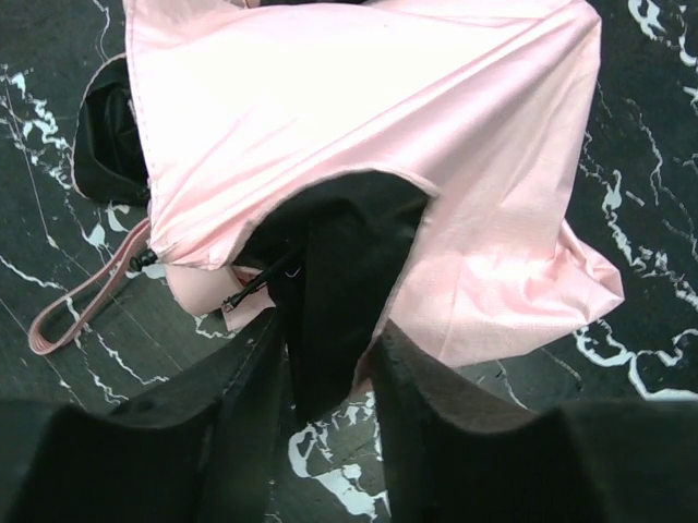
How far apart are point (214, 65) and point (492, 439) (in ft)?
0.366

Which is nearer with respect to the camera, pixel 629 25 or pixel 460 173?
pixel 460 173

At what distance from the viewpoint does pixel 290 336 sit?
0.143 meters

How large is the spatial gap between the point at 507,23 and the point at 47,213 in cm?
19.9

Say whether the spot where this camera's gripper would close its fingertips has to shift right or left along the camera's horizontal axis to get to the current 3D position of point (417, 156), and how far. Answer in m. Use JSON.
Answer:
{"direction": "right", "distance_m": 0.024}

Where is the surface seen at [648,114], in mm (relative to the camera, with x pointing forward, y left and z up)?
(253, -158, 77)

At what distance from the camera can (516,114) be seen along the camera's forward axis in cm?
13.2

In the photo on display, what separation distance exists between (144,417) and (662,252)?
0.262m

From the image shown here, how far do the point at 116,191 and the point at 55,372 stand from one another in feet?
0.274

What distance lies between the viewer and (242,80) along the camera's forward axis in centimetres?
11.8

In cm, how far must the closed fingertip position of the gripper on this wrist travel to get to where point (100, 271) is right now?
10.6

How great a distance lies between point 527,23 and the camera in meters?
0.132

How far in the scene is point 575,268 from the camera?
147 mm

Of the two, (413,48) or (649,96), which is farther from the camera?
(649,96)

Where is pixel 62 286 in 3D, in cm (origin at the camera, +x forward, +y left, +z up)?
(20.3, 12.7, -1.1)

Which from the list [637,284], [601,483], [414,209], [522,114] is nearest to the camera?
[601,483]

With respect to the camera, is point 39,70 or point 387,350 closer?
point 387,350

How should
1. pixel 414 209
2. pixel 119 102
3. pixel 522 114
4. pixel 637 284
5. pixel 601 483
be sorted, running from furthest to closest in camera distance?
pixel 637 284
pixel 119 102
pixel 522 114
pixel 414 209
pixel 601 483

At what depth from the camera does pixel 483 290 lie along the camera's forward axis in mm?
137

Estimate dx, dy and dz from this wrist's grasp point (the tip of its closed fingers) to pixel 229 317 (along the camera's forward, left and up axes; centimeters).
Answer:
(6.2, 4.6, -0.6)

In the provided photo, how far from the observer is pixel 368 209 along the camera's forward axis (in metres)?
0.108

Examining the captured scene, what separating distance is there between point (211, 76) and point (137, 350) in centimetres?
13.6

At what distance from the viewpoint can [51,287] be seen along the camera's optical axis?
7.98 inches

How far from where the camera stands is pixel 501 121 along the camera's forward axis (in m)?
0.128

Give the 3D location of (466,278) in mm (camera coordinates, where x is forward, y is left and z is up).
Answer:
(137, -33, -5)

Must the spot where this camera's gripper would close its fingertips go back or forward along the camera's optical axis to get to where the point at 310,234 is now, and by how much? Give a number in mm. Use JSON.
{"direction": "back", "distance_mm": 38}

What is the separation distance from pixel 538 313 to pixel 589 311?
0.056 ft
